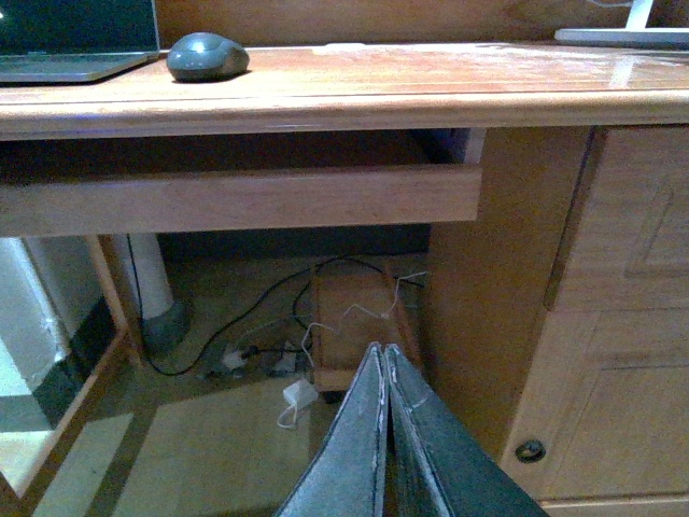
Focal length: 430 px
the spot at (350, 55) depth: 585 millimetres
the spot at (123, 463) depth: 862 millimetres
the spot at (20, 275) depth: 843 millimetres
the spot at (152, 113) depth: 321 millimetres
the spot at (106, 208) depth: 345 millimetres
